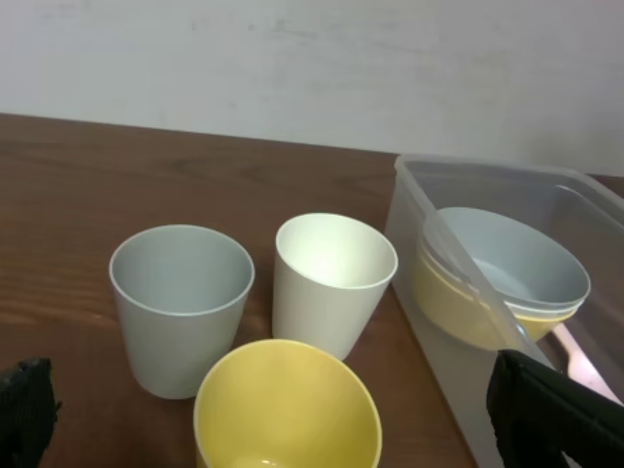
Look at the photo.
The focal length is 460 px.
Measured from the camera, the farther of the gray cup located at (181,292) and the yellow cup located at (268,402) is the gray cup.
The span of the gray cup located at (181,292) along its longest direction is 10 cm.
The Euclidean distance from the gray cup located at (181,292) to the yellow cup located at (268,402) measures 10 cm.
